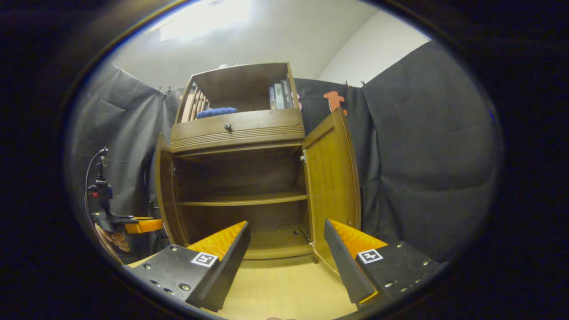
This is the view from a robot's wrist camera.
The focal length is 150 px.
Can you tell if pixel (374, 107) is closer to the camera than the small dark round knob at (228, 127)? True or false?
false
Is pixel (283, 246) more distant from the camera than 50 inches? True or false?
false
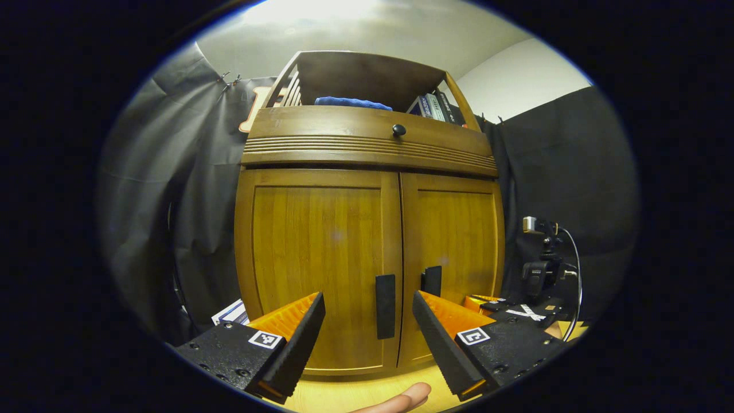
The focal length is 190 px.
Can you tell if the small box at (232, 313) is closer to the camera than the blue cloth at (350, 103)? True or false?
true
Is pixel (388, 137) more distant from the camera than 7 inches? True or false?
true
